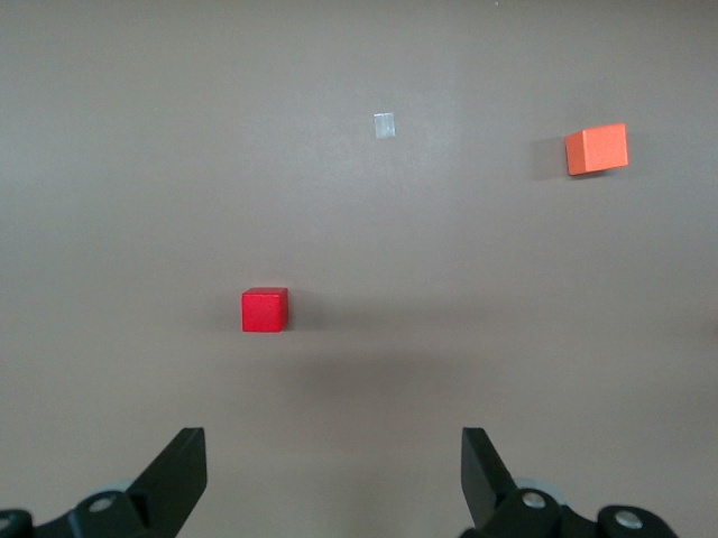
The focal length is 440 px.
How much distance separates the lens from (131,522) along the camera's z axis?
9.8 centimetres

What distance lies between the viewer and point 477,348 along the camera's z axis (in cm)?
58.3

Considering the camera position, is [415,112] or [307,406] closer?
[415,112]

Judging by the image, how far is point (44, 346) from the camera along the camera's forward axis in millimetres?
599

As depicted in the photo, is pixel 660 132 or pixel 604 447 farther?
pixel 604 447

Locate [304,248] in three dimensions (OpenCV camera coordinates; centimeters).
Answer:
(-7.6, -3.4, 57.3)

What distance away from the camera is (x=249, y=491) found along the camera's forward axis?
619 millimetres

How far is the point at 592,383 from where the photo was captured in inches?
23.07

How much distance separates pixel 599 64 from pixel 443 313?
367 mm

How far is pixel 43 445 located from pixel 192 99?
0.531 meters

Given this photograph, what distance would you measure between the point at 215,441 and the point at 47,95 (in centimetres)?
51.0

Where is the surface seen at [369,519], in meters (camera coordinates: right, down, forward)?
(0.010, 0.352, 0.619)

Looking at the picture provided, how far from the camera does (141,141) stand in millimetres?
560

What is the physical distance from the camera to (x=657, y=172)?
0.549 meters

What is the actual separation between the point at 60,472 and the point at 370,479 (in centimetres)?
44.8

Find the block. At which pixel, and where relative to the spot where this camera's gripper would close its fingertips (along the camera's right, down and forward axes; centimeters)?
(265, 311), offset (-10.7, -1.7, 36.2)

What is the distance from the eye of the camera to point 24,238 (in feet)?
1.903
